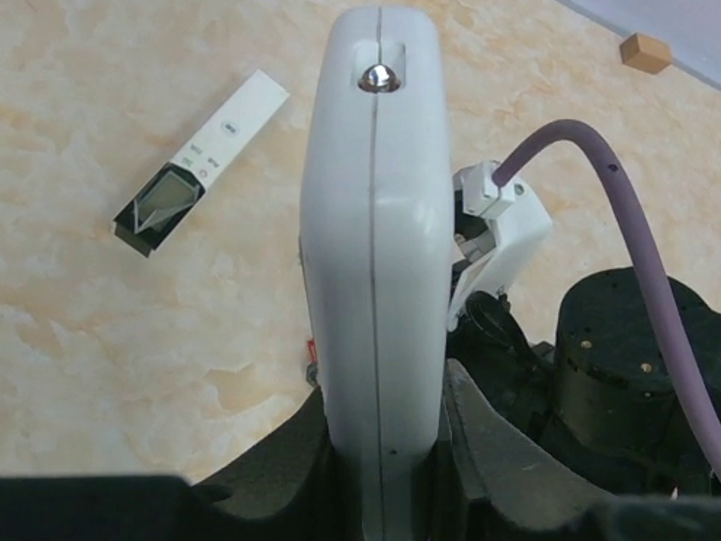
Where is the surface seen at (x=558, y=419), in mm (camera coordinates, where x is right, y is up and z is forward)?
(85, -64, 261)

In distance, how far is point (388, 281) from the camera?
6.8 cm

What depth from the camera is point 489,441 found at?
0.330 feet

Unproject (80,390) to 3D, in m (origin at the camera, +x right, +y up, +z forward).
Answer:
(-0.155, -0.067, 0.355)

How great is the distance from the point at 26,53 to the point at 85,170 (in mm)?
83

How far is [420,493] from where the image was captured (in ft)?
0.321

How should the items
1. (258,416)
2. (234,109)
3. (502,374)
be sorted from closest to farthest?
(502,374) < (258,416) < (234,109)

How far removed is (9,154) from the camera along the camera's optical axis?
380mm

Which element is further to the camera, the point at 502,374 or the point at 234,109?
the point at 234,109

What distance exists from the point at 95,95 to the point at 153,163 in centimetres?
5.6

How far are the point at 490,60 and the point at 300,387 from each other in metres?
0.358

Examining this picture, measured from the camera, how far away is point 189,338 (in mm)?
388

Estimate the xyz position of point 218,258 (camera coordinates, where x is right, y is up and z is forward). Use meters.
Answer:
(-0.091, 0.008, 0.412)

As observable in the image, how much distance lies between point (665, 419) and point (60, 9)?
0.429 meters

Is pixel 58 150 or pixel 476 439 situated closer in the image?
pixel 476 439

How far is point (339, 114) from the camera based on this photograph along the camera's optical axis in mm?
75

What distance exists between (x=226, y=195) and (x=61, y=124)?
0.347 ft

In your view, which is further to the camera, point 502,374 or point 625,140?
point 625,140

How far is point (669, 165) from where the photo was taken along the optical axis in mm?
647

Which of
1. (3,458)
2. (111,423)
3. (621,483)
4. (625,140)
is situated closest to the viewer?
(621,483)

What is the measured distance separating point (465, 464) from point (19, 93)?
0.400 meters

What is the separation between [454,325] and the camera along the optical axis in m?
0.310

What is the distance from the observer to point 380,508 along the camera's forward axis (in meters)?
0.099
